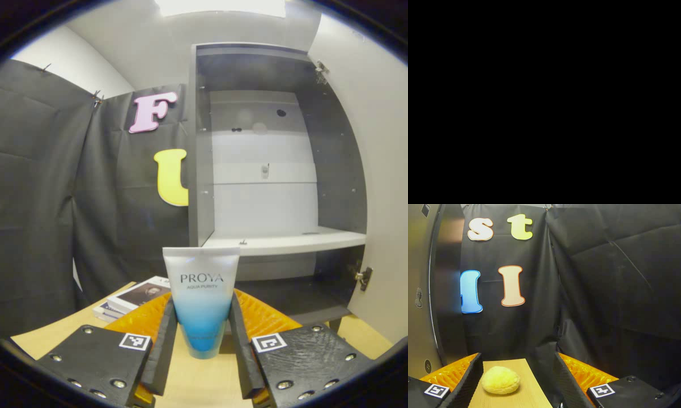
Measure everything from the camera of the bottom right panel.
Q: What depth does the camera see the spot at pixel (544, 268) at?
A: approx. 105.0 cm
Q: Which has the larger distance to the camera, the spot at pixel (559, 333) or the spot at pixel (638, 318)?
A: the spot at pixel (559, 333)
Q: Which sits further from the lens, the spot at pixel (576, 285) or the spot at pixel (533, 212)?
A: the spot at pixel (533, 212)
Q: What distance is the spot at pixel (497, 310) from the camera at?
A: approx. 94.8 cm
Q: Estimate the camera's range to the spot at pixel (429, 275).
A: approx. 27.0 cm
